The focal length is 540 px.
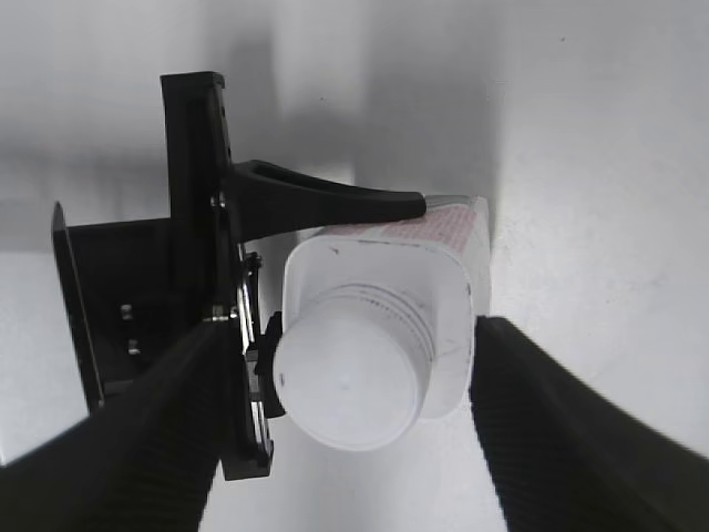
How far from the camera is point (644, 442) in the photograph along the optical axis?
7.3 centimetres

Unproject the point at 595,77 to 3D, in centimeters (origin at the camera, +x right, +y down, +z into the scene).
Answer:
(8.9, -6.3, 20.5)

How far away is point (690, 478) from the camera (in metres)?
0.064

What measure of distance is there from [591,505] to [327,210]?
0.135m

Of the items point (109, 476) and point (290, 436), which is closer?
point (109, 476)

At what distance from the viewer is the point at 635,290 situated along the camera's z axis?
225 mm

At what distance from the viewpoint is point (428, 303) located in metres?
0.145

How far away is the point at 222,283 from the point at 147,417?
0.113 m

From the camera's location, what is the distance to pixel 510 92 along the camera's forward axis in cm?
21.5

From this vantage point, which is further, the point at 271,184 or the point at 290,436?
the point at 290,436

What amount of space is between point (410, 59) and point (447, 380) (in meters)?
0.133

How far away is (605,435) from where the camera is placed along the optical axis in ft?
0.246

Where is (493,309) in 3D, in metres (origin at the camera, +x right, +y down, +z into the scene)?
(0.061, 0.029, 0.244)

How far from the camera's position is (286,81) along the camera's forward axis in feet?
0.783

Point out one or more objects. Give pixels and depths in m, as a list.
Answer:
- cap (349, 378): 0.132 m

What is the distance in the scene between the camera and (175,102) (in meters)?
0.186

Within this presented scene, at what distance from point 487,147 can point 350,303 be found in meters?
0.118
